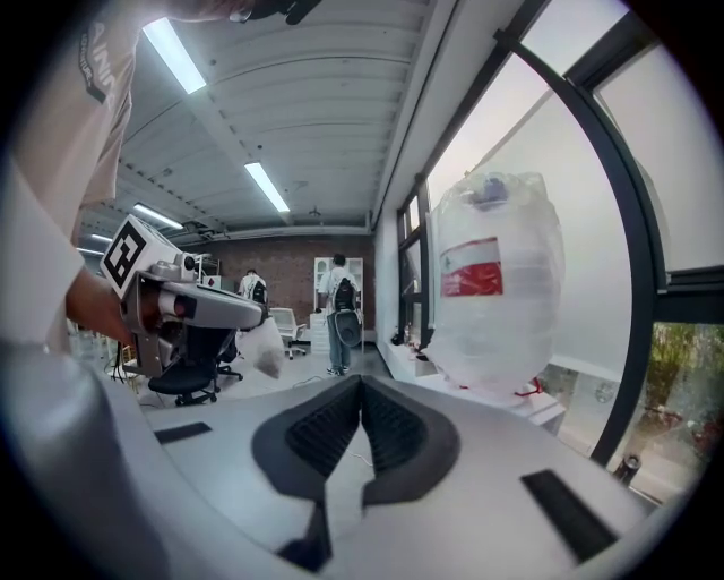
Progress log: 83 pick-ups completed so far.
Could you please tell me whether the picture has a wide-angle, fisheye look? Yes, the view is curved like a fisheye image, with dark rounded corners.
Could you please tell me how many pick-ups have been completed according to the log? The log says 83 pick-ups have been completed so far.
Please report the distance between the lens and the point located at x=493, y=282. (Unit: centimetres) 24 centimetres.
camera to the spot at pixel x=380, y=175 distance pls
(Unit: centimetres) 232 centimetres.
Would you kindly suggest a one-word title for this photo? Workspace
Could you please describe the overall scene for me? This is an indoor workspace with ceiling strip lights, office chairs and a brick wall at the far end. Two people wearing dark packs on their backs stand in the background, while someone close by on the left has a gripper-like device with a black-and-white square marker. A large item in clear plastic wrapping sits beside the windows on the right.
